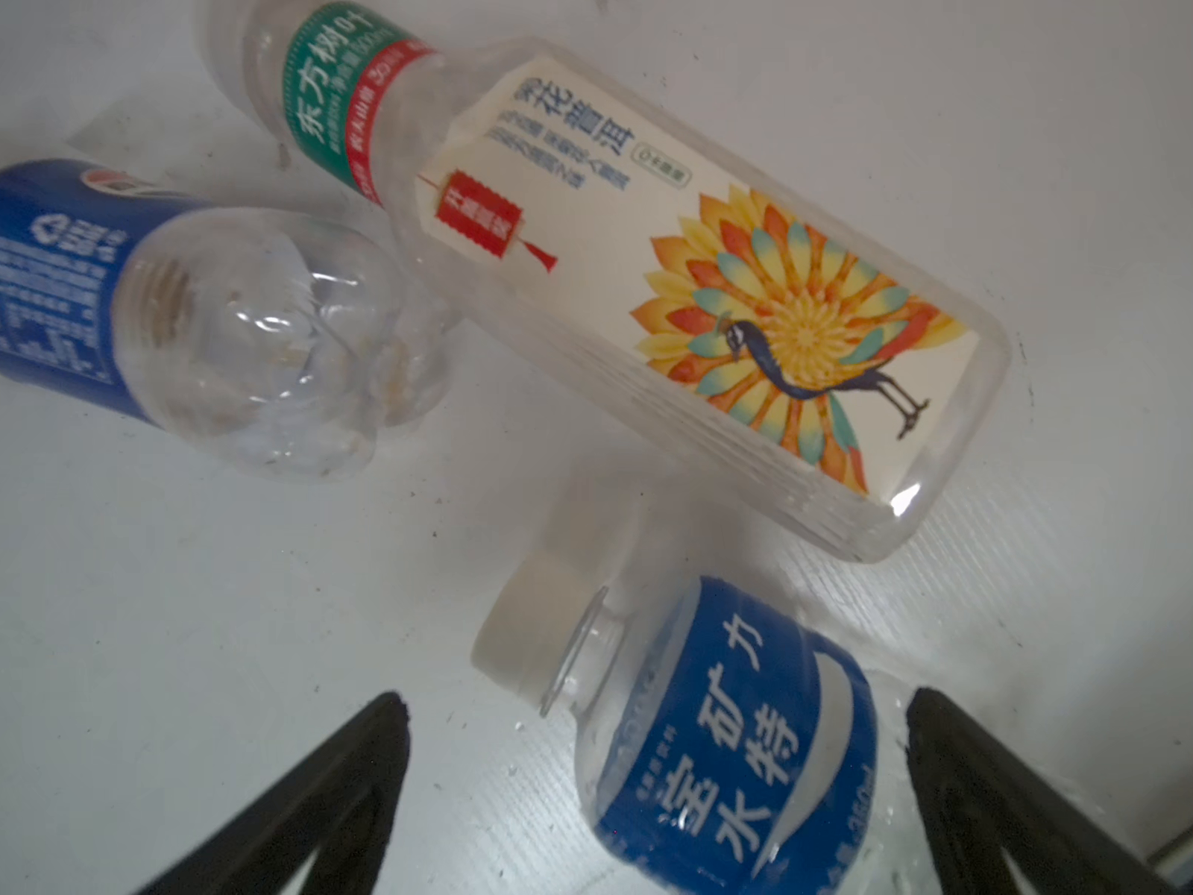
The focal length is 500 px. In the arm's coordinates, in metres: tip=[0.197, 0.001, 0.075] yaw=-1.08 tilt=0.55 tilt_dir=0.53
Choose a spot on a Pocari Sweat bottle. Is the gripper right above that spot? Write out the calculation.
Pocari Sweat bottle: at (743, 784)
Where the gripper would land: (658, 698)
Gap right in the image ≈ 0.018 m
Gap up in the image ≈ -0.014 m
Image right, in the arm's axes = (cos(yaw), sin(yaw)) = (cos(-1.08), sin(-1.08)) = (0.471, -0.882)
Image up, in the arm's axes = (-sin(yaw), cos(yaw)) = (0.882, 0.471)
Move = gap right * image right + gap up * image up = 0.018 * (0.471, -0.882) + (-0.014) * (0.882, 0.471) = (-0.004, -0.022) m
Goal = tip + move = (0.197, 0.001) + (-0.004, -0.022) = (0.193, -0.021) m
Distance to move = sqrt((-0.004)^2 + (-0.022)^2) = 0.022 m
Lined up (within 0.02 m)? 0.022 >= 0.02, so no
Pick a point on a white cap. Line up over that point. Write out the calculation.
White cap: at (540, 610)
Where the gripper would land: (658, 698)
Gap right in the image ≈ -0.040 m
Gap up in the image ≈ 0.003 m
Image right, in the arm's axes = (cos(yaw), sin(yaw)) = (cos(-1.08), sin(-1.08)) = (0.471, -0.882)
Image up, in the arm's axes = (-sin(yaw), cos(yaw)) = (0.882, 0.471)
Move = gap right * image right + gap up * image up = -0.040 * (0.471, -0.882) + 0.003 * (0.882, 0.471) = (-0.016, 0.037) m
Goal = tip + move = (0.197, 0.001) + (-0.016, 0.037) = (0.181, 0.038) m
Distance to move = sqrt((-0.016)^2 + 0.037^2) = 0.040 m
Lined up to begin with (within 0.02 m)? 0.040 >= 0.02, so no
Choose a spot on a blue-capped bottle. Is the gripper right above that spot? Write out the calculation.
Blue-capped bottle: at (236, 324)
Where the gripper would land: (658, 698)
Gap right in the image ≈ -0.097 m
Gap up in the image ≈ 0.076 m
Image right, in the arm's axes = (cos(yaw), sin(yaw)) = (cos(-1.08), sin(-1.08)) = (0.471, -0.882)
Image up, in the arm's axes = (-sin(yaw), cos(yaw)) = (0.882, 0.471)
Move = gap right * image right + gap up * image up = -0.097 * (0.471, -0.882) + 0.076 * (0.882, 0.471) = (0.021, 0.121) m
Goal = tip + move = (0.197, 0.001) + (0.021, 0.121) = (0.218, 0.122) m
Distance to move = sqrt(0.021^2 + 0.121^2) = 0.123 m
Lined up (within 0.02 m)? 0.123 >= 0.02, so no
